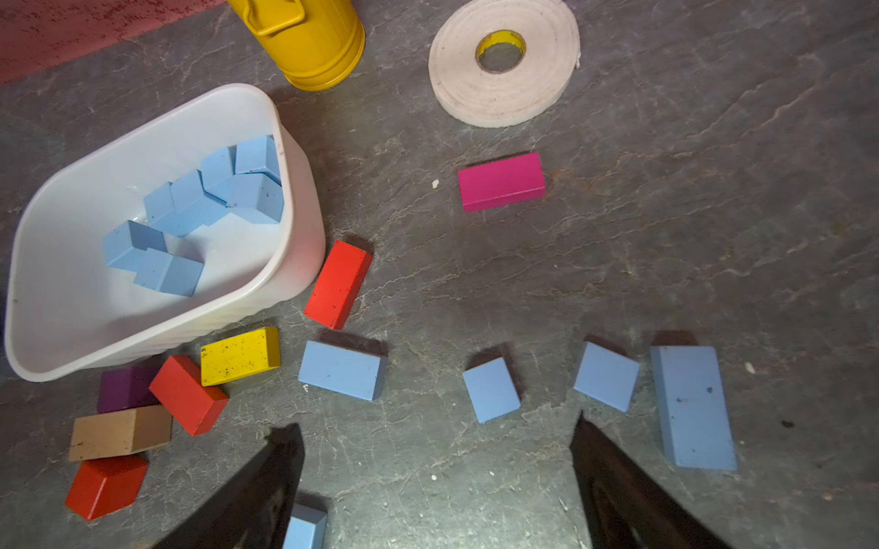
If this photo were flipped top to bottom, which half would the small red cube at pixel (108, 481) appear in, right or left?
left
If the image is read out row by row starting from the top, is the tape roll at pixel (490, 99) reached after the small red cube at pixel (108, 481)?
no
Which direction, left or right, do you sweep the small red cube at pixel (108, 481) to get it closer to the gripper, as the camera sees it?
right
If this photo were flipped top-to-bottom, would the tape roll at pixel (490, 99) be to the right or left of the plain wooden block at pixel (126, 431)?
right
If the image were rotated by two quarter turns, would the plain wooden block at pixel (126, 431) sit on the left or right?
right
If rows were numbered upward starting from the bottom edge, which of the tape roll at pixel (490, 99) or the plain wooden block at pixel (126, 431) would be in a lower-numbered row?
the plain wooden block
